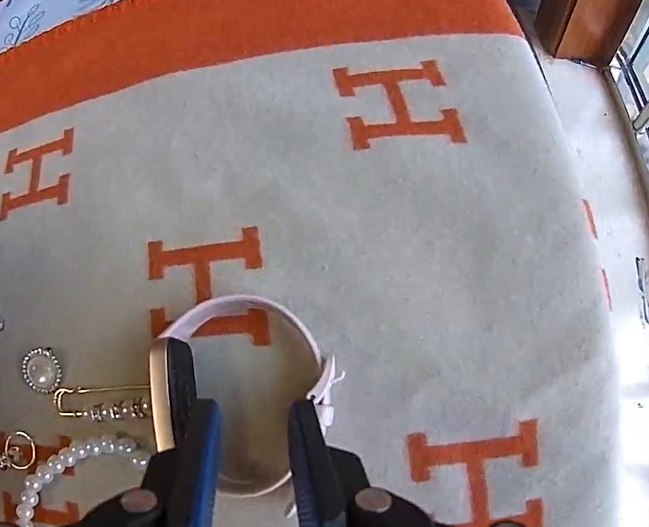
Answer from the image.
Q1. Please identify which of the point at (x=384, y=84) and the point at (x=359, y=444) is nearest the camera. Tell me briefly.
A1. Going with the point at (x=359, y=444).

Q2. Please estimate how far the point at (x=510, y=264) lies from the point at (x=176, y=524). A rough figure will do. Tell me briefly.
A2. Roughly 136 millimeters.

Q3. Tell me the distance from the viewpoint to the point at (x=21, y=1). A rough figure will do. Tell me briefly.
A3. Approximately 253 millimeters.

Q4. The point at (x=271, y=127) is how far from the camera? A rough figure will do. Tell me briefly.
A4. Somewhere near 182 millimeters.

